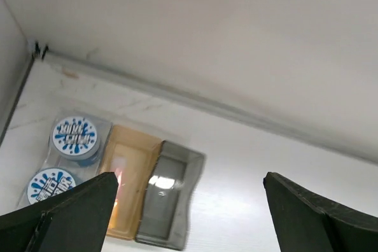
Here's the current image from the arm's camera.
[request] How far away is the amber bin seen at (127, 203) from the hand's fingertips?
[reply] 30.4 cm
